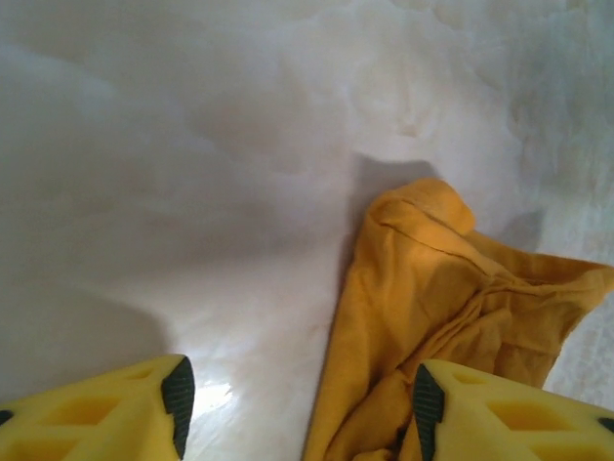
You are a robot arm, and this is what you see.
Which is more close to camera, the surface at (191, 107) or the surface at (322, 129)?
the surface at (191, 107)
Which is more close to camera, the surface at (57, 314) or the surface at (471, 111)?
the surface at (57, 314)
In the actual world, the surface at (43, 307) is how far from the surface at (322, 129)? Measure in centimetres.
Estimated: 8.4cm.
What is the depth value of the surface at (126, 189)? Measure in centimetres.
8.3cm.
The surface at (43, 307): more than 17cm from the lens or not?
no
How far is the surface at (126, 189) located from the surface at (57, 314)? Measure in centimetres.
Somewhere around 3.0cm.
From this vantage point, how far off is the surface at (53, 405)? Measure in centimetres.
Approximately 6.6cm.
